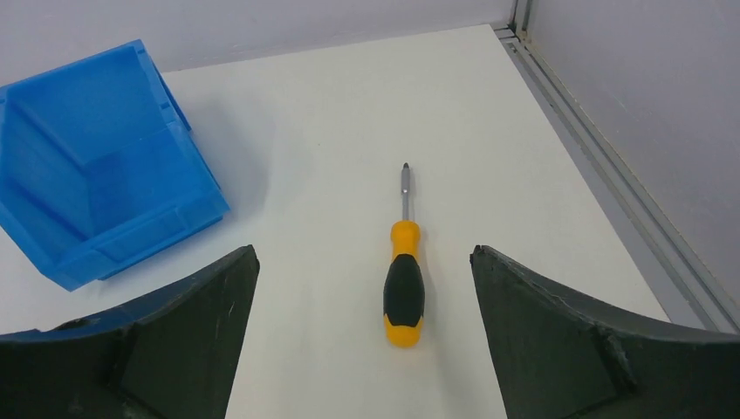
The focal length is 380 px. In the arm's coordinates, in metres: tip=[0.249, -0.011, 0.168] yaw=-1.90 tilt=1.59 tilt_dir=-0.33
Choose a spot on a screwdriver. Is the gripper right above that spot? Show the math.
Screwdriver: at (404, 284)
Going straight down, the gripper lands at: (394, 377)
Gap right in the picture ≈ 0.013 m
Gap up in the picture ≈ 0.059 m
Picture right, in the arm's axes = (cos(yaw), sin(yaw)) = (cos(-1.90), sin(-1.90)) = (-0.323, -0.946)
Picture up, in the arm's axes = (-sin(yaw), cos(yaw)) = (0.946, -0.323)
Move = gap right × picture right + gap up × picture up = 0.013 × (-0.323, -0.946) + 0.059 × (0.946, -0.323) = (0.052, -0.031) m
Goal = tip + move = (0.249, -0.011) + (0.052, -0.031) = (0.301, -0.042) m
Distance to move = √(0.052² + (-0.031)²) = 0.061 m
Lined up (within 0.02 m)? 0.061 ≥ 0.02, so no
